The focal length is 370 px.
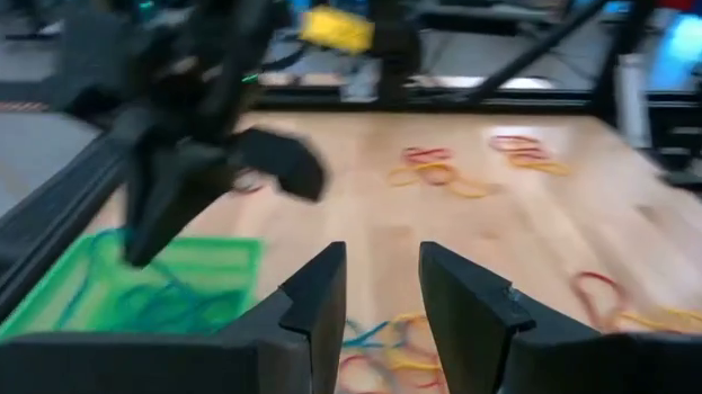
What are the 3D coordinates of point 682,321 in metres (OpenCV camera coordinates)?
(0.287, 0.108, 0.312)

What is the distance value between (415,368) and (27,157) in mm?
2513

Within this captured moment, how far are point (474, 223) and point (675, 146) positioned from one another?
54.1 centimetres

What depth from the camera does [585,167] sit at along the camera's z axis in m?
0.504

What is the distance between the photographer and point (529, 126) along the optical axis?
59.6 cm

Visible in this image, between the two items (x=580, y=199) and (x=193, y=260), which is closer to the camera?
(x=193, y=260)

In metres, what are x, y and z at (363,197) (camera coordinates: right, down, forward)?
(0.015, 0.001, 0.441)

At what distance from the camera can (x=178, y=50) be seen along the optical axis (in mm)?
181

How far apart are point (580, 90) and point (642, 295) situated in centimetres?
46.0

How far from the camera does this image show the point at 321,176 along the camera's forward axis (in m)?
0.224

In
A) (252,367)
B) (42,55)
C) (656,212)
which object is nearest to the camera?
(252,367)

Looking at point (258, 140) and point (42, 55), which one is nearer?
point (258, 140)

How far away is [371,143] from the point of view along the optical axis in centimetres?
54.2

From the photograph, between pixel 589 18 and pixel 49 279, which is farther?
pixel 589 18

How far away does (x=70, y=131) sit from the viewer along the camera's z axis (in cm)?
219.4

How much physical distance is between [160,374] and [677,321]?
16.51 inches

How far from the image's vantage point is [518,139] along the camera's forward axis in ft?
1.850

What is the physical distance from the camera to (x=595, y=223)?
16.23 inches

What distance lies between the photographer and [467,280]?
0.078 m

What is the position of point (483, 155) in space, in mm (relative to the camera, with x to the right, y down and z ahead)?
(190, -59, 523)

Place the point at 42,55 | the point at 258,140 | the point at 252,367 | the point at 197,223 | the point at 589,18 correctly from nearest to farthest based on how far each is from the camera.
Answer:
the point at 252,367 → the point at 258,140 → the point at 197,223 → the point at 589,18 → the point at 42,55

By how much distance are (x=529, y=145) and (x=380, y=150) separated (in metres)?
0.227

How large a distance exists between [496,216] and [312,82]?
0.438 meters
